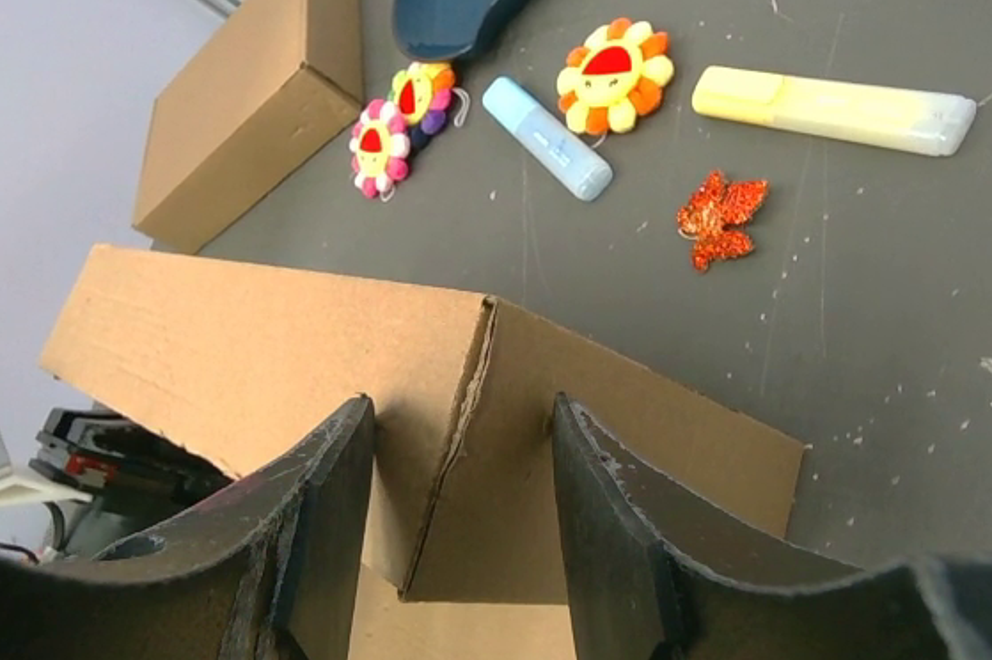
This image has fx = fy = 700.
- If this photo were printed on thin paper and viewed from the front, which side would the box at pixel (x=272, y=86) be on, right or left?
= left
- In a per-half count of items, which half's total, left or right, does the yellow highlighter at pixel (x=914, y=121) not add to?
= left
